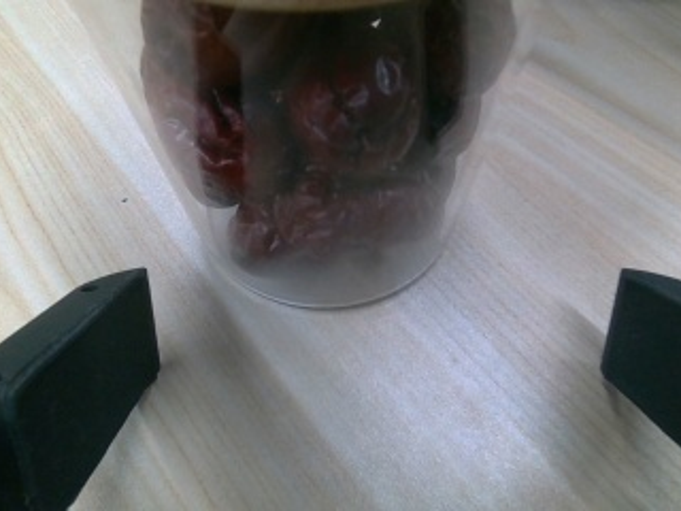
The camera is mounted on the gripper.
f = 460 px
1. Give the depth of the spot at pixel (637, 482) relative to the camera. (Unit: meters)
about 0.124 m
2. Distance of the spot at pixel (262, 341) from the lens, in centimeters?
about 14.2 cm
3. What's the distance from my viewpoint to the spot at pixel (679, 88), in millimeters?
about 194 mm
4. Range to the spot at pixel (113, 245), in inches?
about 6.2 in
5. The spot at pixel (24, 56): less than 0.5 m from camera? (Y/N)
Y
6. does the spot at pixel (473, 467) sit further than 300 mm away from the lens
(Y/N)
N
